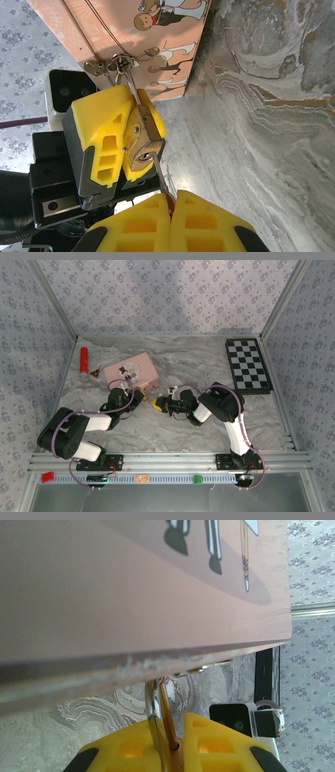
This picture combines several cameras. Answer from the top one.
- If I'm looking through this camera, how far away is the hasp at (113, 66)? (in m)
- 0.138 m
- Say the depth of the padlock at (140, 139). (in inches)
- 4.4 in
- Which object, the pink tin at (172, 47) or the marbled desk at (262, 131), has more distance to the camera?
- the pink tin
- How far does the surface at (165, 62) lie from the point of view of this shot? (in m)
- 0.153 m
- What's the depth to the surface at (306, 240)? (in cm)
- 7.9 cm
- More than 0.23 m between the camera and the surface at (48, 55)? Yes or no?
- yes
